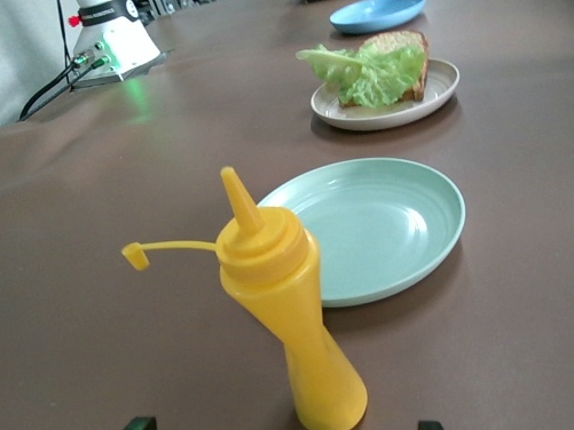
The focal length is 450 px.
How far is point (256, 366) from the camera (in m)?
0.321
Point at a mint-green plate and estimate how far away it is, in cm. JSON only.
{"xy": [384, 217], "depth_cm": 40.9}
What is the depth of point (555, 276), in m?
0.321
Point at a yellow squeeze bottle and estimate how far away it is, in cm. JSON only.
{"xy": [267, 254], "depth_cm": 17.3}
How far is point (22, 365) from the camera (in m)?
0.379
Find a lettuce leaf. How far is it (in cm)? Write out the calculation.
Pixel: (375, 78)
Opposite edges: (317, 76), (419, 76)
Size in pixels = 419 - 317 = 102 px
Actual size ≈ 14.2 cm
Distance from the camera = focal length × actual size / size in pixels = 450 × 14.2 / 102 = 62.6 cm
